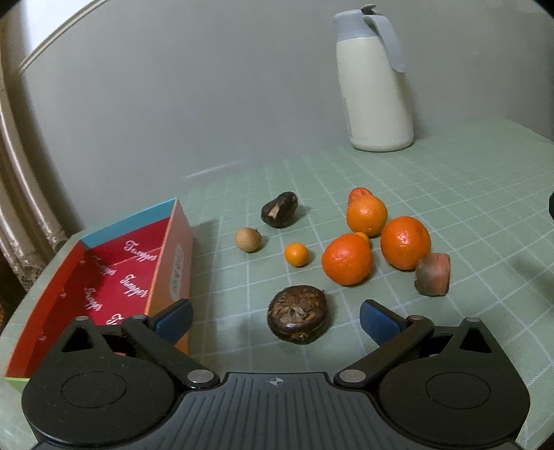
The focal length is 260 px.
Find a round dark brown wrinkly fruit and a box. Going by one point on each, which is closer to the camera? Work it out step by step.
Round dark brown wrinkly fruit: at (298, 311), depth ~ 15.7 cm
Box: at (130, 268), depth ~ 30.1 cm
Compare the depths: 15.7 < 30.1
Answer: round dark brown wrinkly fruit
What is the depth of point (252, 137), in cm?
51.4
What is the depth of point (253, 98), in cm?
47.0
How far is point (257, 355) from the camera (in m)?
0.165
